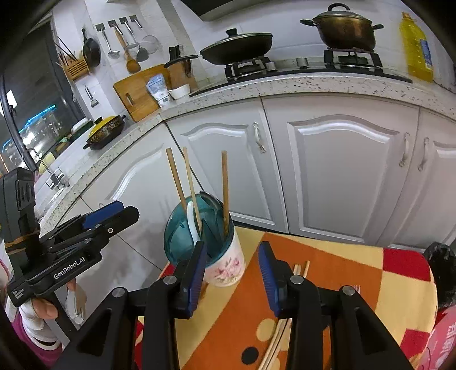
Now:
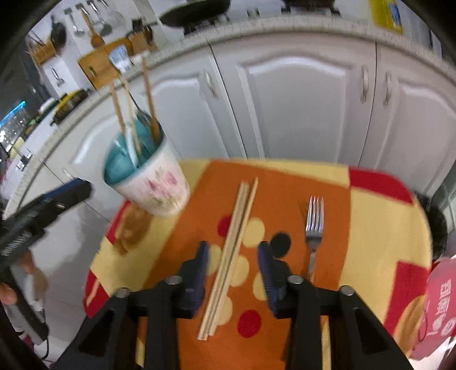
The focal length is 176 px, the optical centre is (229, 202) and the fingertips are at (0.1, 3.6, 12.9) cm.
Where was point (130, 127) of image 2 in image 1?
[191, 201]
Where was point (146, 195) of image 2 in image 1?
[212, 277]
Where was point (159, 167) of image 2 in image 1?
[229, 258]
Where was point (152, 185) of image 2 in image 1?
[220, 271]
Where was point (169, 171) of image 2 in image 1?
[235, 257]
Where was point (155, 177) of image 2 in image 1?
[225, 266]
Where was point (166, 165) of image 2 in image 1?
[234, 253]
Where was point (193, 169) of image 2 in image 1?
[249, 243]
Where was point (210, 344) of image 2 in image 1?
out of view
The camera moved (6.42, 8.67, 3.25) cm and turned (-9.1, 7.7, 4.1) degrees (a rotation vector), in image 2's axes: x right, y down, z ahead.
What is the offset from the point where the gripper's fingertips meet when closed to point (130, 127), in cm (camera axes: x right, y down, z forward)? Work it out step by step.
Same point in image 1: (191, 201)
Lens distortion: too large to triangulate
Depth ~ 24.4 cm
Right of the camera ~ -16.8 cm
Down from the camera ~ -12.6 cm
From the fingertips = (right, down, depth) - fingertips = (-16.8, -12.6, 24.4) - (0.1, 3.6, 12.9) = (-16.9, -16.2, 11.5) cm
Is that point where the fingertips would close? no
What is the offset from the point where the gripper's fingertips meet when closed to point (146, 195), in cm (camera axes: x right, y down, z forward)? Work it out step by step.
Same point in image 1: (212, 277)
Lens distortion: too large to triangulate
Depth ~ 23.1 cm
Right of the camera ~ -12.0 cm
Down from the camera ~ -0.9 cm
From the fingertips = (right, down, depth) - fingertips = (-12.0, -0.9, 23.1) - (0.1, 3.6, 12.9) = (-12.1, -4.5, 10.2) cm
Is that point where the fingertips would close? no
